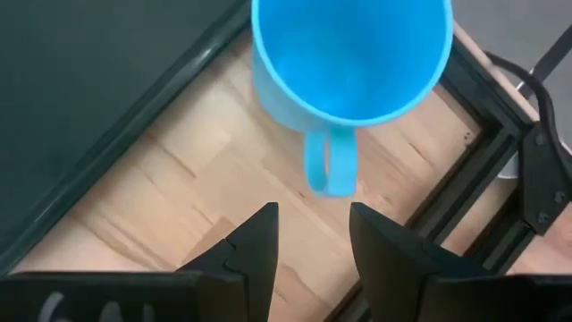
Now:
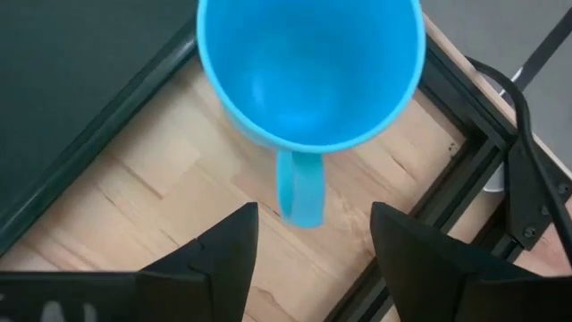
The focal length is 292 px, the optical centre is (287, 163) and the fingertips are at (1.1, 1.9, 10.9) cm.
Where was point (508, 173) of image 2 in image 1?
[522, 160]
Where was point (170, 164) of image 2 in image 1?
[204, 144]
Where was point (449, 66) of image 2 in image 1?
[468, 60]
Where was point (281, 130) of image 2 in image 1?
[317, 104]
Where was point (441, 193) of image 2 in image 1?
[457, 179]
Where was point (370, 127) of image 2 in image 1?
[397, 107]
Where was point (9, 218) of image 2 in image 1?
[58, 193]
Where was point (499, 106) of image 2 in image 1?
[514, 98]
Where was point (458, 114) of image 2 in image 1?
[475, 104]
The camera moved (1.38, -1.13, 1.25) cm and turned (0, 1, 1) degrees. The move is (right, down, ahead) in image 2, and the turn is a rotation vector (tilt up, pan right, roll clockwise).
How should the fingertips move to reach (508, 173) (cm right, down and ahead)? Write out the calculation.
In image 1: (522, 160)
Lens distortion: small
With the camera's turn undone = (522, 160) rotated by (0, -1, -1) degrees = (514, 156)
Shift in y = 156 - 173 = -17 px
Pixels from centre = 156 - 163 = -7 px
Depth = (focal length * move down - pixels from centre * move ahead) / shift = (292 * (-1.13) - (-7) * 1.25) / (-17) = (-329.96 - (-8.75)) / (-17) = -321.21 / (-17) = 18.9 cm
Right of the camera ~ 14.5 cm
Down from the camera ~ 0.6 cm
From the fingertips = (right, down, depth) - fingertips = (14.5, 0.6, 18.9) - (1.1, 1.9, 10.9) = (13.4, -1.3, 8.0) cm
Would the fingertips close on that exact spot? no
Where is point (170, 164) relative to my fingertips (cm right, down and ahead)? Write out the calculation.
In image 1: (204, 144)
Lens distortion: small
With the camera's turn undone = (204, 144) rotated by (0, -1, -1) degrees = (198, 145)
Shift in x = 198 - 170 = 28 px
Pixels from centre = 198 - 287 = -89 px
Depth = (focal length * move right - pixels from centre * move ahead) / shift = (292 * 1.38 - (-89) * 1.25) / 28 = (402.96 - (-111.25)) / 28 = 514.21 / 28 = 18.4 cm
Right of the camera = (x - centre x) * depth / focal length = (170 - 287) * 18.4 / 292 = -7.4 cm
Down from the camera = (y - centre y) * depth / focal length = (164 - 163) * 18.4 / 292 = 0.1 cm
From the fingertips = (right, down, depth) - fingertips = (-7.4, 0.1, 18.4) - (1.1, 1.9, 10.9) = (-8.5, -1.8, 7.5) cm
Would the fingertips close on that exact spot? no
